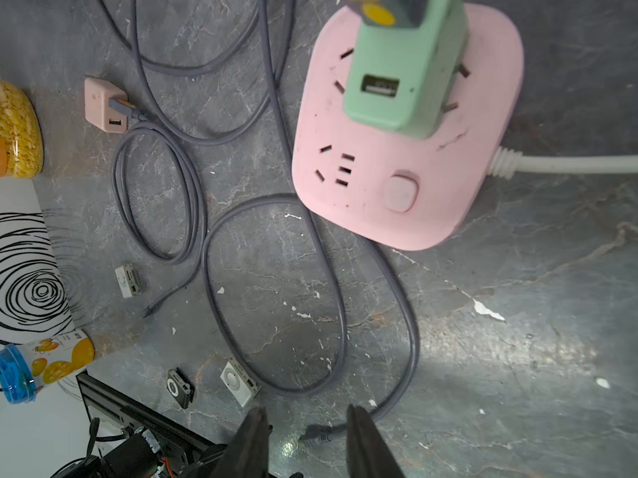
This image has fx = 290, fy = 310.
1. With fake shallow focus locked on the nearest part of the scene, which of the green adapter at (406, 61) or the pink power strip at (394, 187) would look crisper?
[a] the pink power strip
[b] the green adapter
b
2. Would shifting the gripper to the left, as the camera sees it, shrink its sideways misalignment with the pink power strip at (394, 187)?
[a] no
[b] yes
a
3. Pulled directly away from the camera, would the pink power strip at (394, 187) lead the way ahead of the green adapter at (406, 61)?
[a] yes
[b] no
a
